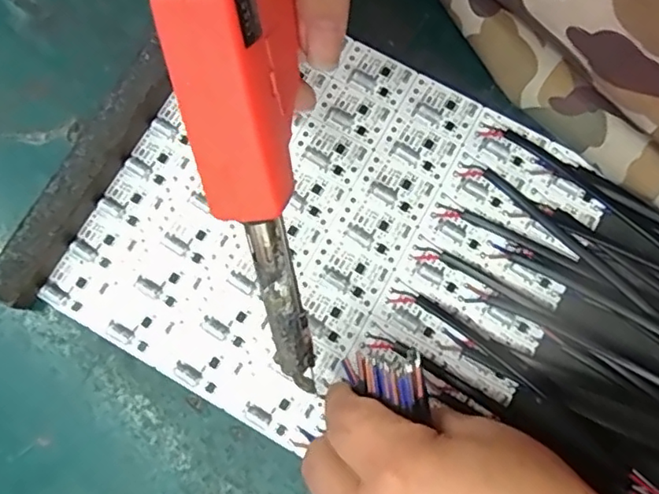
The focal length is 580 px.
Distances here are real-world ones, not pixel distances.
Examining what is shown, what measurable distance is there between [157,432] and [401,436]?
137mm

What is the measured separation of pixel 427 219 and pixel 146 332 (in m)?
0.155

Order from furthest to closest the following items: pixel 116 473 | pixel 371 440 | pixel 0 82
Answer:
pixel 0 82 → pixel 116 473 → pixel 371 440

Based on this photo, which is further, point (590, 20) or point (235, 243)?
point (235, 243)

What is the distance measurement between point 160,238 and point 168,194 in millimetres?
24

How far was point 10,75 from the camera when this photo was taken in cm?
31.8

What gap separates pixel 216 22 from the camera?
16.3cm

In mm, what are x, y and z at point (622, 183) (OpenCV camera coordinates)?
(146, -32, 288)

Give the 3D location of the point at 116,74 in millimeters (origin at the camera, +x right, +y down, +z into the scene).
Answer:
(-121, -98, 322)

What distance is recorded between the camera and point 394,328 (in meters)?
0.293

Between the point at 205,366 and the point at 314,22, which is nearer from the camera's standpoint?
the point at 314,22

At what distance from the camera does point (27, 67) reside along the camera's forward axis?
0.318 metres

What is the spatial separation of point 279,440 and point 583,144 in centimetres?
21.0

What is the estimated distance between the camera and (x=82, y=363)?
0.964 ft

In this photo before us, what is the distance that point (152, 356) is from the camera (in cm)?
29.1

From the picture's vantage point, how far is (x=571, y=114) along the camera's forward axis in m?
0.291

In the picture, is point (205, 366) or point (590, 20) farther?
point (205, 366)

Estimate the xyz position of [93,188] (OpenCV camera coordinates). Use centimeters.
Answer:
(-12.1, -3.0, 29.4)

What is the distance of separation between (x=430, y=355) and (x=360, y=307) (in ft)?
0.137

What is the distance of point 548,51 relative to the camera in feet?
0.934

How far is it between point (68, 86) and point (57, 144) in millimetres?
34

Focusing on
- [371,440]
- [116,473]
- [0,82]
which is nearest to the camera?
[371,440]

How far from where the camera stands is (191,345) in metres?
0.291
